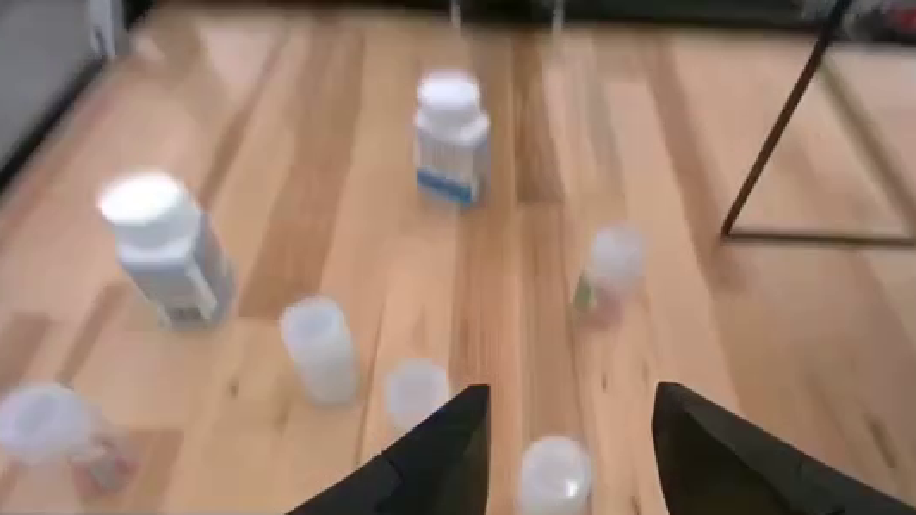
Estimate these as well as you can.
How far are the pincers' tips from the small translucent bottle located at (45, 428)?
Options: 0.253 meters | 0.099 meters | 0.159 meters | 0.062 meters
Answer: 0.253 meters
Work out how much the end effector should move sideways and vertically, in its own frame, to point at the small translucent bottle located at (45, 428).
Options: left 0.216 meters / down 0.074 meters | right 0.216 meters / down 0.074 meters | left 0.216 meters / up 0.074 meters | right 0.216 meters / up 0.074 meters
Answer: left 0.216 meters / down 0.074 meters
